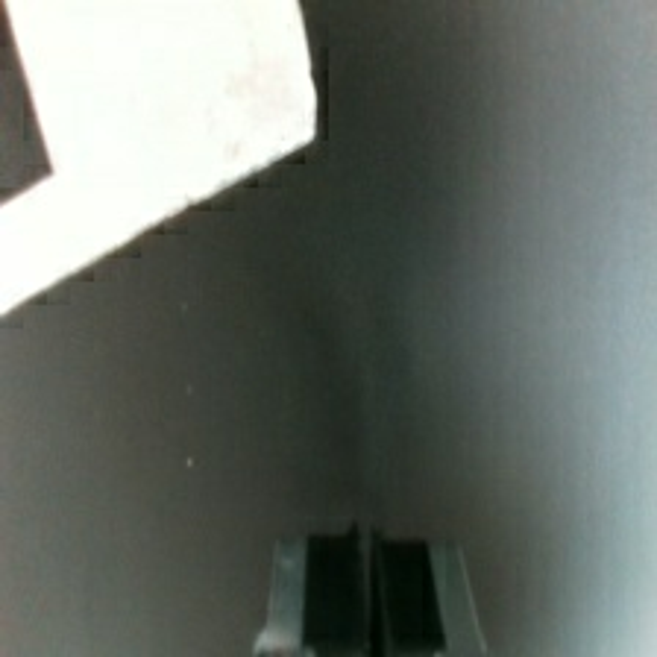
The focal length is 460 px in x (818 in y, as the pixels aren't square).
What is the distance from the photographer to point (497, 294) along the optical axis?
9.0 centimetres

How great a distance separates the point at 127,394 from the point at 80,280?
0.62 inches

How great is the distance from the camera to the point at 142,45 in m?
0.083

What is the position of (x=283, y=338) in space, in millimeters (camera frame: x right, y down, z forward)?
(-10, 2, 93)

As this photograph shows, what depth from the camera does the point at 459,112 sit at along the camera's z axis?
83 millimetres

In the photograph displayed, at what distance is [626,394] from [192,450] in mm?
89

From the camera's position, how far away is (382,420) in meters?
0.096

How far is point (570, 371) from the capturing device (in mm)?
92

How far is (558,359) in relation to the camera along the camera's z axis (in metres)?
0.092

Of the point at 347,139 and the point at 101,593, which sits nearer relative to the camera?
the point at 347,139

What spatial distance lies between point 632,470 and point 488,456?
2.9 centimetres

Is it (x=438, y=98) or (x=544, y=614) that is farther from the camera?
(x=544, y=614)

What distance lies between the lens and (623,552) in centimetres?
10.0

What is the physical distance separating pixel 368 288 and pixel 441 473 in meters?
0.028

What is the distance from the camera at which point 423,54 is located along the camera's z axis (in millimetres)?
82

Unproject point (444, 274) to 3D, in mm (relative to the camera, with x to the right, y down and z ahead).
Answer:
(21, -5, 89)

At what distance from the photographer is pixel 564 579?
10.2cm

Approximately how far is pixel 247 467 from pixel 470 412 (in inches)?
1.85

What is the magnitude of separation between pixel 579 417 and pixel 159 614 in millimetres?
94

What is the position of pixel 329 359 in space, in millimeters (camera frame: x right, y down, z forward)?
(-1, 4, 94)
